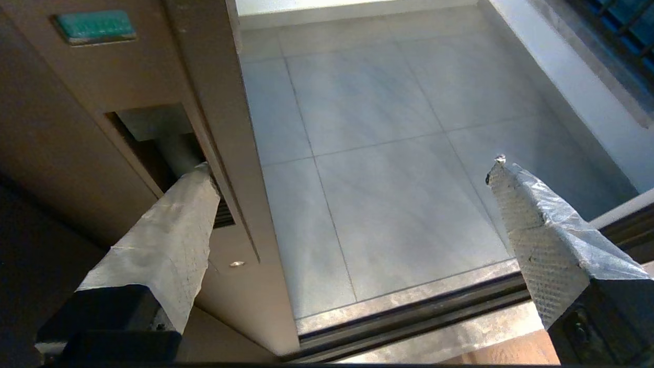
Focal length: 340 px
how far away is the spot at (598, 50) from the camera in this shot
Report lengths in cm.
125.8 centimeters
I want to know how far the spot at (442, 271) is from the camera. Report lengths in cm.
116.4 centimeters
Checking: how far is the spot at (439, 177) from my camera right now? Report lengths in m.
1.338 meters
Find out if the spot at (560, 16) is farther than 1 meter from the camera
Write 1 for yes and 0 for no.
1
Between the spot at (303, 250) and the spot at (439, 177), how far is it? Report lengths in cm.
60.6 centimeters
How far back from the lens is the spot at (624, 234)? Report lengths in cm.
83.9 centimeters
